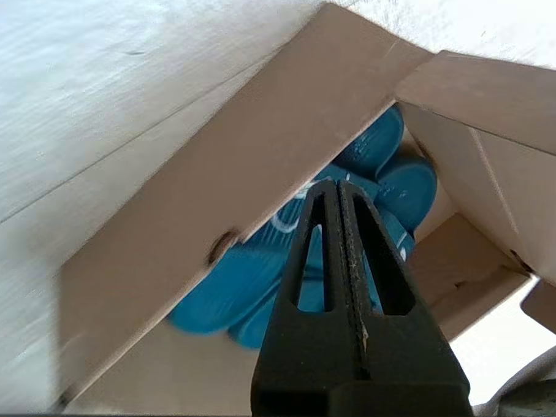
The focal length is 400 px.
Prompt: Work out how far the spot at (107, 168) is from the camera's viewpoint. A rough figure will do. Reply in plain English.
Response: 0.30 m.

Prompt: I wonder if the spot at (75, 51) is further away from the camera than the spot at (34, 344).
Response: no

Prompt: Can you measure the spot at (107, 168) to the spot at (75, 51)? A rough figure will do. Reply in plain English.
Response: ~0.08 m

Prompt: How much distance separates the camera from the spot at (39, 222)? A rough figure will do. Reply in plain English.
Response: That's 0.31 m.

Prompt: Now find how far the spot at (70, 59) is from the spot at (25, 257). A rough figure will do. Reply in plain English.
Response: Approximately 0.17 m.

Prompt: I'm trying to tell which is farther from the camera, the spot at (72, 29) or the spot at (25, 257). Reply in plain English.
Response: The spot at (25, 257).

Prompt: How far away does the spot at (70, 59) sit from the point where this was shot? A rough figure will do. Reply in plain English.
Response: 0.25 m or so.

